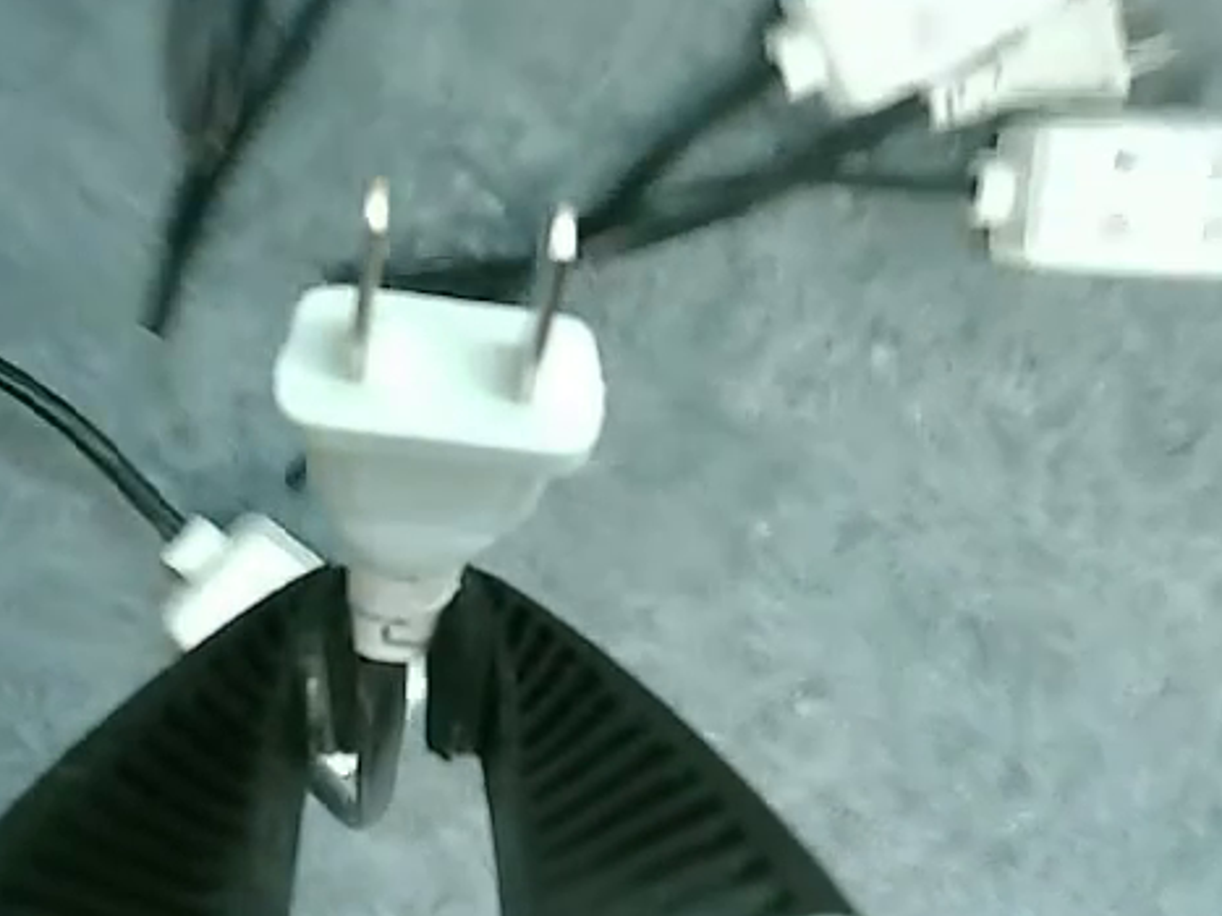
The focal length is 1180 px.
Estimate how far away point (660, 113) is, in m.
0.239
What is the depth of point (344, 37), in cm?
23.0
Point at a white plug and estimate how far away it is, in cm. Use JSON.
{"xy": [1108, 194], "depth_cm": 23.8}
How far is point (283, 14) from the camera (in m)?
0.228
